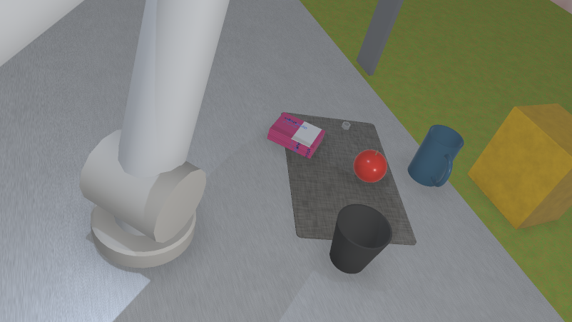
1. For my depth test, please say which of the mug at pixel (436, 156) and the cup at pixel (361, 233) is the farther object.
The mug.
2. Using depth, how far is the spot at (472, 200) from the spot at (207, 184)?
175.5 cm.
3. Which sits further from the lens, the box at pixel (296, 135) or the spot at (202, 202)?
The box at pixel (296, 135).
